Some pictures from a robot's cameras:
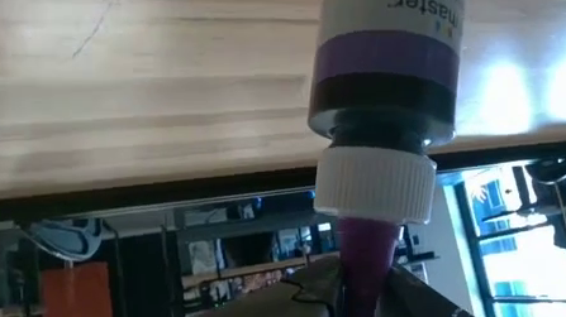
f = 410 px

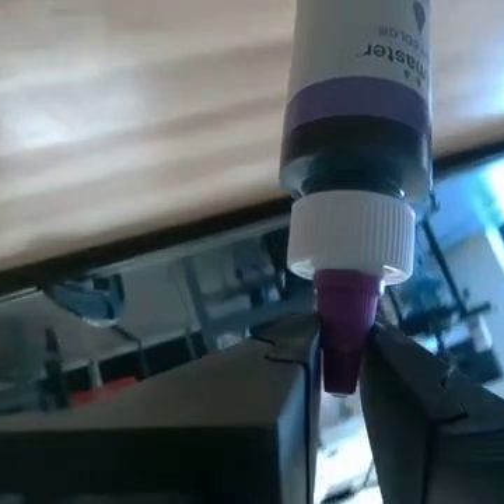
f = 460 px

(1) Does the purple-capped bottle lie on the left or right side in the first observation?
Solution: Right
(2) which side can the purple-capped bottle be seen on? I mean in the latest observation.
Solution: Right
